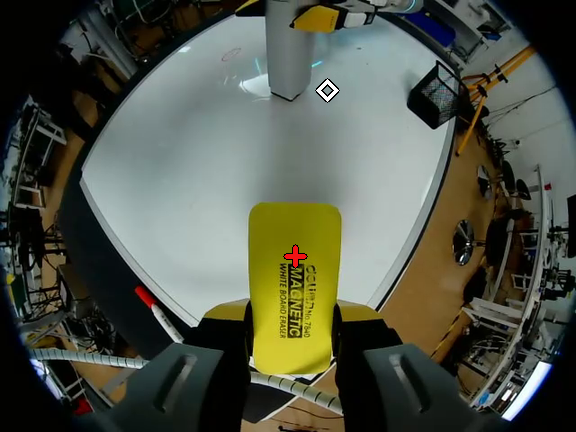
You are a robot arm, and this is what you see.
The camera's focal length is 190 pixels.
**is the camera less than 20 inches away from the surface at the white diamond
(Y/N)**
Y.

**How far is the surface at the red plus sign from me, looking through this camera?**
3.6 inches.

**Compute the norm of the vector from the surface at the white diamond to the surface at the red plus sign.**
10.4 inches.

